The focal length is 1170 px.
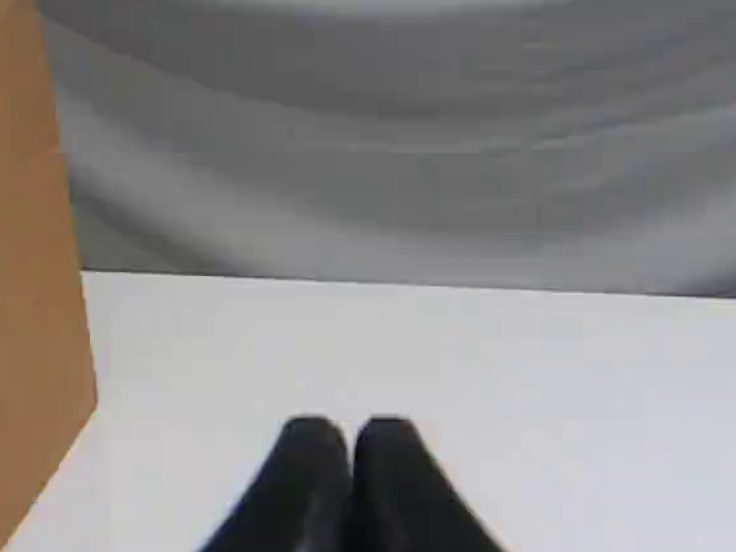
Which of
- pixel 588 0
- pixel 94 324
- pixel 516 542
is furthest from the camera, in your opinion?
pixel 588 0

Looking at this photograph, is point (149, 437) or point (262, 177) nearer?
point (149, 437)

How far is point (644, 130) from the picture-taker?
1249mm

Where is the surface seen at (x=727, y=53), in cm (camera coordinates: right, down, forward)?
(37.1, -23.0, 120.6)

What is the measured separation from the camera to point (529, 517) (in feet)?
1.691

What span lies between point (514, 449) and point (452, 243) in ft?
2.484

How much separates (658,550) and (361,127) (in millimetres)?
804

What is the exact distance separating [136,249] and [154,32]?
0.836 ft

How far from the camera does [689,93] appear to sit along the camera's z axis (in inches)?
48.38

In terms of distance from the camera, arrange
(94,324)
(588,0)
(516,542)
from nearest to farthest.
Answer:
(516,542)
(94,324)
(588,0)

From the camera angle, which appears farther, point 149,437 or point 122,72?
point 122,72

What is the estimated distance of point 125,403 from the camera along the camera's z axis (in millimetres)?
608

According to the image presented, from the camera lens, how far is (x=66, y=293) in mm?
526

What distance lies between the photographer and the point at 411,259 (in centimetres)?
131.7

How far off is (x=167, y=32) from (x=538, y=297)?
628 millimetres

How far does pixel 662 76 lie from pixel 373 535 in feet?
3.890

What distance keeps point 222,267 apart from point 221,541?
4.070ft

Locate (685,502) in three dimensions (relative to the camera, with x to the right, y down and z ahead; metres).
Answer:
(0.140, 0.099, 0.524)

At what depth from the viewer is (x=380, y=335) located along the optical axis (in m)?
0.675

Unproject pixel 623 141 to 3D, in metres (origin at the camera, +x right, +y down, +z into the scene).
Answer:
(0.274, -0.144, 1.255)

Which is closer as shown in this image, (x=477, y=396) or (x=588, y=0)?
(x=477, y=396)

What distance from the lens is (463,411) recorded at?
0.596 metres

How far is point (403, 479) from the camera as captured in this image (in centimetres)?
10.1
